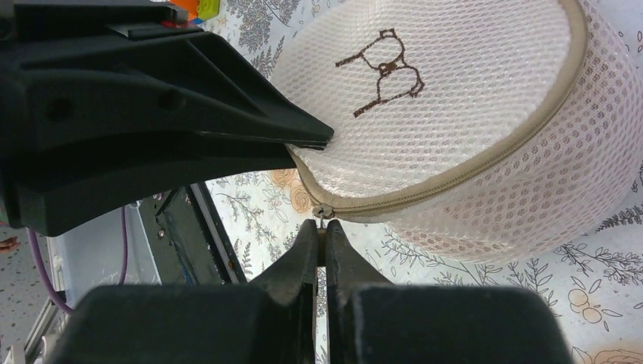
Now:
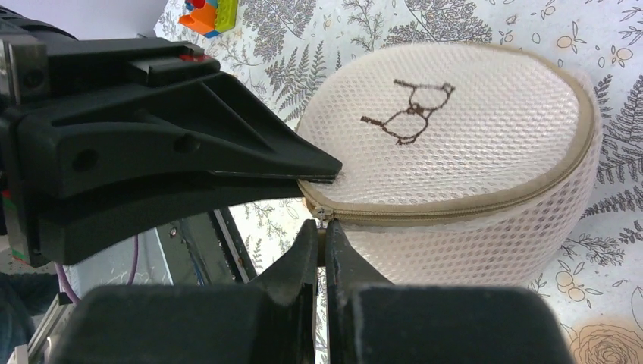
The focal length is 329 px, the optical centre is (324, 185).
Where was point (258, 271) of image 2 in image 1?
[249, 276]
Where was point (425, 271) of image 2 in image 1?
hidden
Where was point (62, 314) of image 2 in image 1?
[56, 314]
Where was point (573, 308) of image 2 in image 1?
[588, 330]
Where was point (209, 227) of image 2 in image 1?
[197, 229]
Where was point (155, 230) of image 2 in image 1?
[142, 230]
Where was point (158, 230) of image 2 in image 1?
[146, 230]
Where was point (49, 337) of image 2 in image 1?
[44, 337]
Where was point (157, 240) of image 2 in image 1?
[145, 241]
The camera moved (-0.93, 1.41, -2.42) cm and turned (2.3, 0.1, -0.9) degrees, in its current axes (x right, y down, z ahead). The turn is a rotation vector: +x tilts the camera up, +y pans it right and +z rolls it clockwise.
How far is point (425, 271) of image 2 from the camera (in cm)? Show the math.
Match in image 1: hidden, so can't triangulate
Estimated depth ≈ 15.8 cm
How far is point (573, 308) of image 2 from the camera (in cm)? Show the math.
Match in image 1: (588, 330)
Lens distortion: small
Without the rotation = (588, 330) rotated by (-2.3, -0.1, 0.9) degrees = (590, 350)
Parallax in y = 350 - 308 = 42 px
Pixels from centre = 350 - 185 = 165 px
Depth = (focal length × move down - pixels from centre × move ahead) / parallax = (329 × 1.41 - 165 × (-2.42)) / 42 = (463.89 - (-399.3)) / 42 = 863.19 / 42 = 20.6 cm
